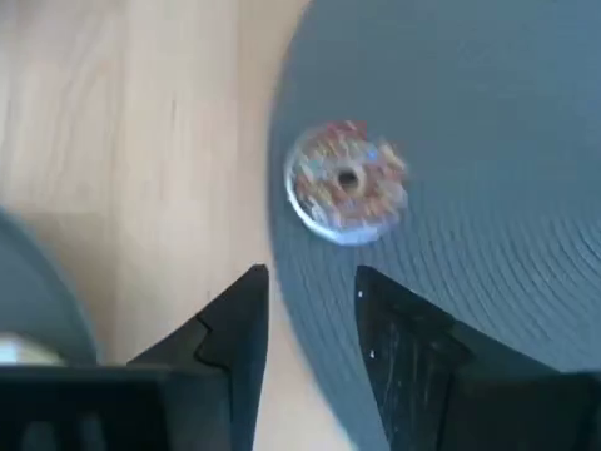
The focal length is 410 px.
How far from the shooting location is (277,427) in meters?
0.157

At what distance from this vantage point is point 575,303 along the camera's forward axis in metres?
0.186

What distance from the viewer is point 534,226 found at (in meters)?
0.187

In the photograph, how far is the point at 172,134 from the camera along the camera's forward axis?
16.4cm

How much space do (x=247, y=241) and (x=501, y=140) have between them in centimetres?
12.4

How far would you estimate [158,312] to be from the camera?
6.08 inches

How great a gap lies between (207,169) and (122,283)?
0.183 feet

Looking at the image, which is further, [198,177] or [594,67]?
[594,67]

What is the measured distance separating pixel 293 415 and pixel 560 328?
12.1cm

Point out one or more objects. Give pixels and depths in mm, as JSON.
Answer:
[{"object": "small sprinkled donut", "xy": [348, 198], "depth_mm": 171}]

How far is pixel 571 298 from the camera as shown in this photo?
0.186m

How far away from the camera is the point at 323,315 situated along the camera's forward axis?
6.50 inches

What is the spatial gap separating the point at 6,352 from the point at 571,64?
0.875 ft

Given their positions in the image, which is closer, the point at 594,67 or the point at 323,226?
the point at 323,226

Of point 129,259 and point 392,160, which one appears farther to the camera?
point 392,160

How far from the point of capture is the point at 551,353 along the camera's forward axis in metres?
0.180

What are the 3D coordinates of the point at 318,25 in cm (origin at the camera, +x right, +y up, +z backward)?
(0.8, 8.9, -18.2)

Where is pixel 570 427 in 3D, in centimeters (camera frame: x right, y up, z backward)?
(2.7, -2.0, -4.2)
